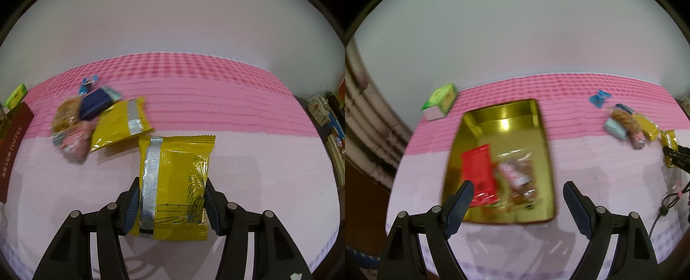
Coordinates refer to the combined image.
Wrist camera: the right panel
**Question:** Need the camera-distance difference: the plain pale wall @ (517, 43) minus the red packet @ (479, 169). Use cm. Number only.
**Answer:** 13.8

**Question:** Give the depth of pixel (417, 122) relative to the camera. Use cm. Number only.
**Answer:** 62.5

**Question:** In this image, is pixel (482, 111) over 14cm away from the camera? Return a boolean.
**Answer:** true

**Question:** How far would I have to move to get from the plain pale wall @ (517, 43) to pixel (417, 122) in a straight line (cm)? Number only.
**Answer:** 70.3

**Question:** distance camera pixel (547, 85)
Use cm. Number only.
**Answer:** 38.2

